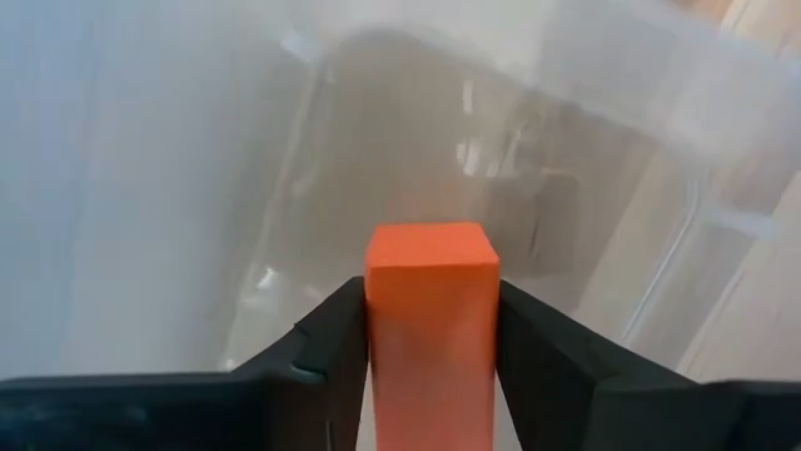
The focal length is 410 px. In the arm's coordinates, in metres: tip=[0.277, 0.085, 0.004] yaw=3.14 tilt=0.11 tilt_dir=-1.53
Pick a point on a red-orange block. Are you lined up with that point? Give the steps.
Red-orange block: at (431, 262)
Spot straight below the gripper: (440, 299)
Gap right in the image ~ -0.004 m
Gap up in the image ~ 0.017 m
Image right, in the arm's axes = (cos(yaw), sin(yaw)) = (cos(3.14), sin(3.14)) = (-1.000, 0.002)
Image up, in the arm's axes = (-sin(yaw), cos(yaw)) = (-0.002, -1.000)
Move = gap right * image right + gap up * image up = -0.004 * (-1.000, 0.002) + 0.017 * (-0.002, -1.000) = (0.004, -0.017) m
Target = tip + move = (0.277, 0.085) + (0.004, -0.017) = (0.281, 0.068) m
Distance to move = sqrt(0.004**2 + (-0.017)**2) = 0.017 m
Lined up (within 0.02 m)? 0.017 < 0.02, so yes
